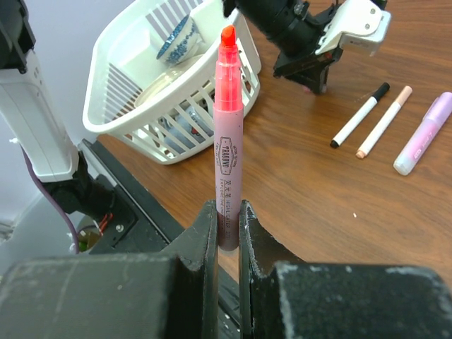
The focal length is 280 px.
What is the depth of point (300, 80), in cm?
41.8
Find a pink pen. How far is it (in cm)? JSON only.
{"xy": [226, 135], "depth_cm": 10.2}
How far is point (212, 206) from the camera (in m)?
0.129
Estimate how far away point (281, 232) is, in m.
0.380
